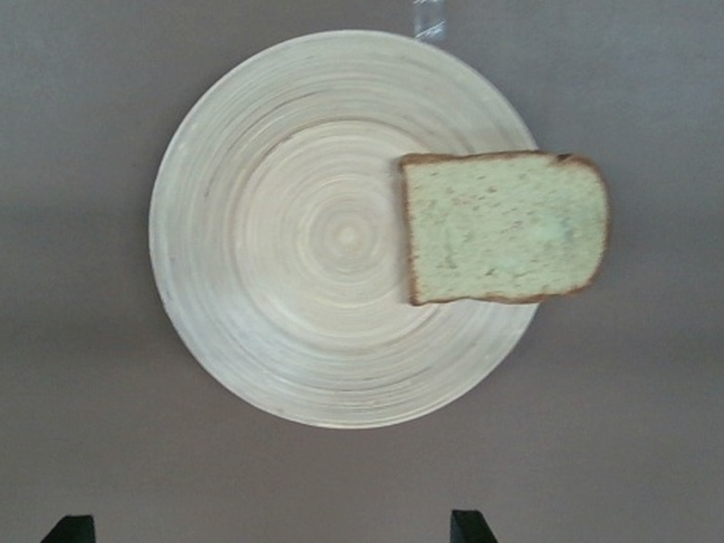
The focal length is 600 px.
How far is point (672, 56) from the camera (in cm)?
44.7
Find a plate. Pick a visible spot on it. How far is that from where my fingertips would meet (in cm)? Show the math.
Where the fingertips would meet: at (276, 524), depth ≈ 16.4 cm
Plate: at (280, 229), depth ≈ 47.7 cm
Forward = object depth − fingertip depth = 47.7 − 16.4 = 31.3 cm
Right of the fingertips ≈ -1.6 cm
Down from the fingertips ≈ -11.6 cm
Total distance = √(forward² + right² + down²) = √(31.3² + (-1.6)² + (-11.6)²) = 33.4 cm
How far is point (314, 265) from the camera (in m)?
0.486
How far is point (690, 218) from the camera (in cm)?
48.1
